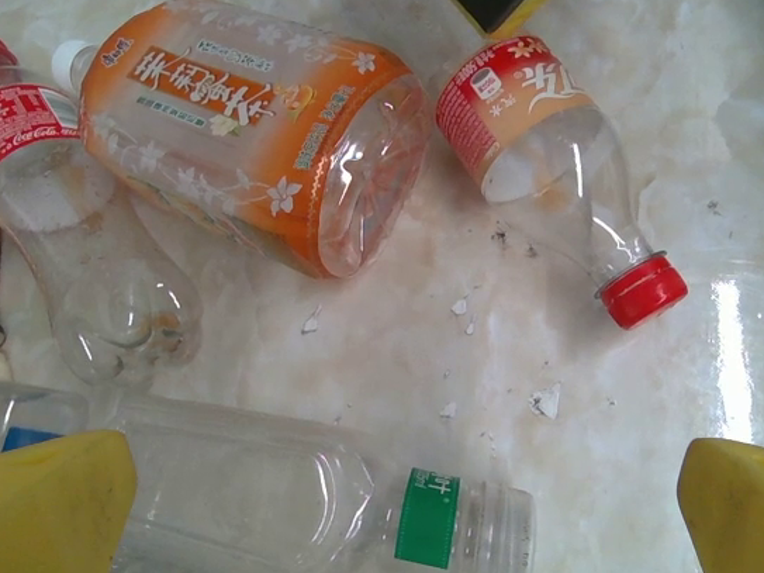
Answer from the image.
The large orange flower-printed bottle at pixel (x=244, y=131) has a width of 9.2 centimeters.
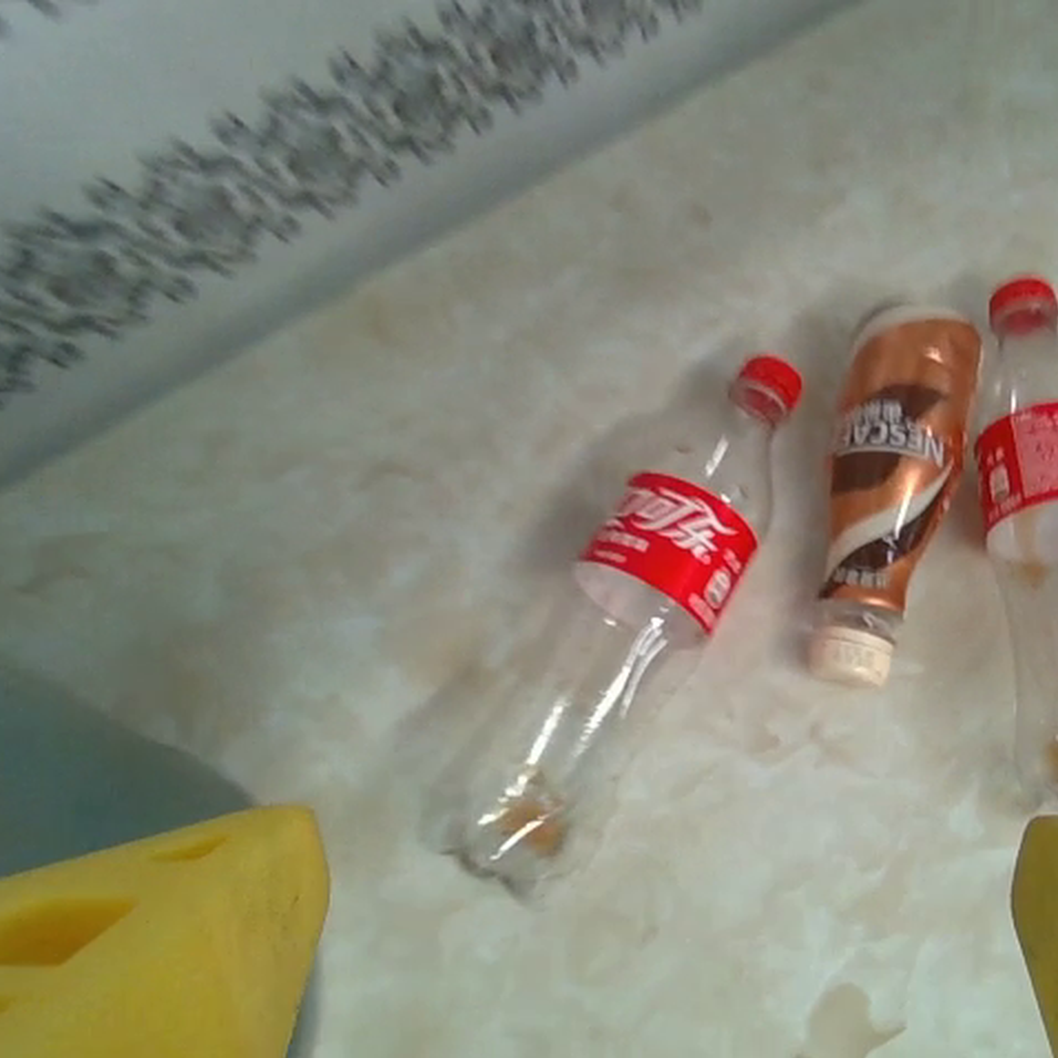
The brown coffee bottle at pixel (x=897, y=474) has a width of 4.9 centimeters.
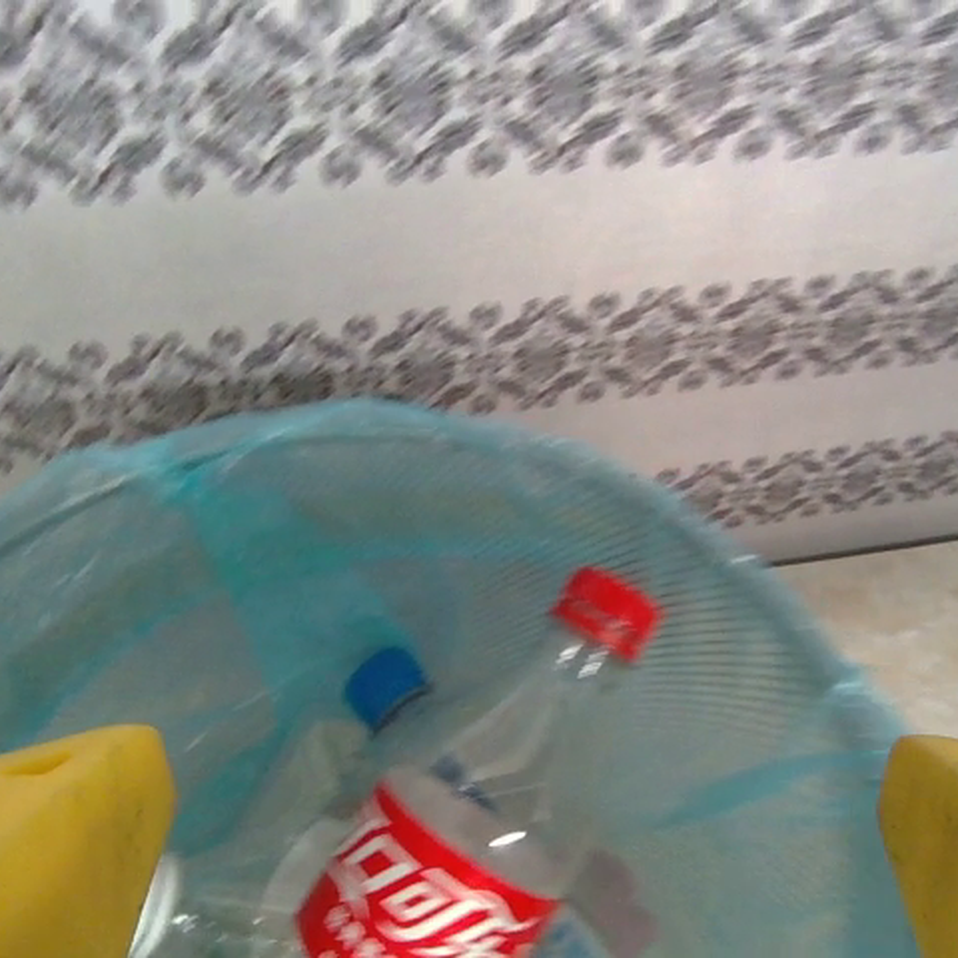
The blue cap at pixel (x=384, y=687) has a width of 3.1 centimeters.
